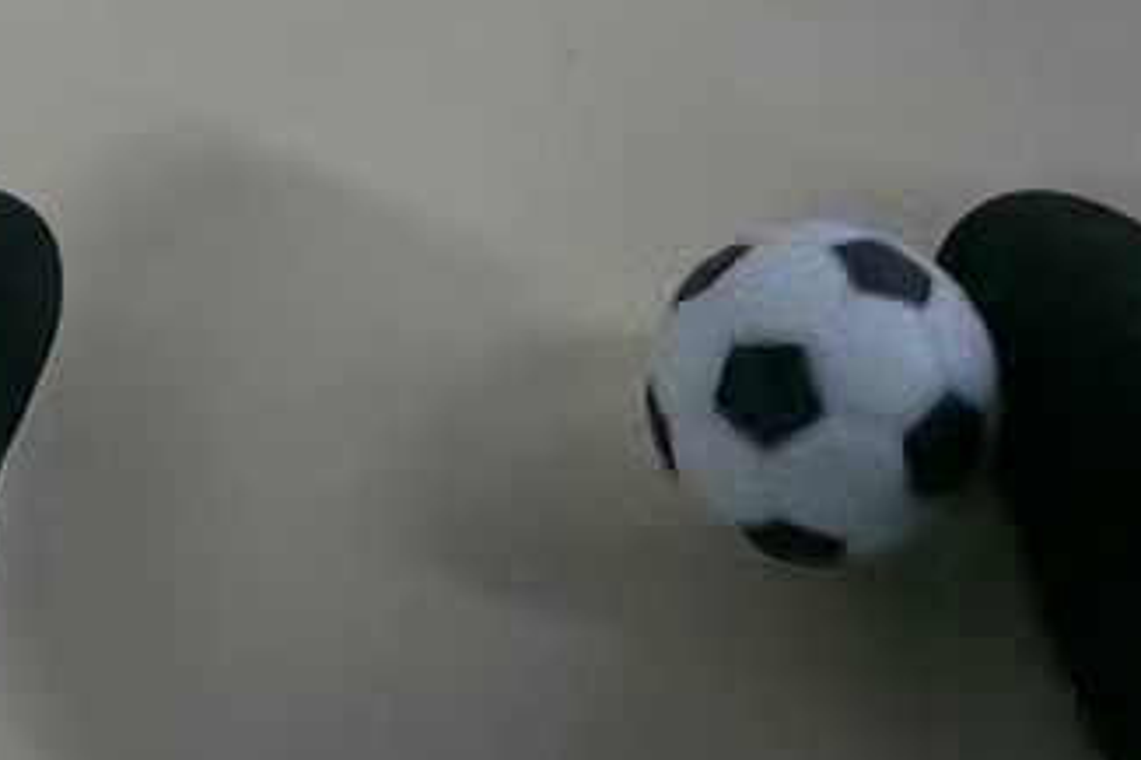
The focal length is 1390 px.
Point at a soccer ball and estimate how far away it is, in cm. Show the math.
Location: (824, 390)
Endpoints: (703, 261), (940, 509)
Apparent size = √((940 - 703)² + (509 - 261)²) = 343 px
True size ≈ 2.1 cm
Distance = focal length · true size / apparent size = 1390 · 2.1 / 343 = 8.5 cm
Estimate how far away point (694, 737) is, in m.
0.09
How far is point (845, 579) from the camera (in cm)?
9.4
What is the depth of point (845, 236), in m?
0.09
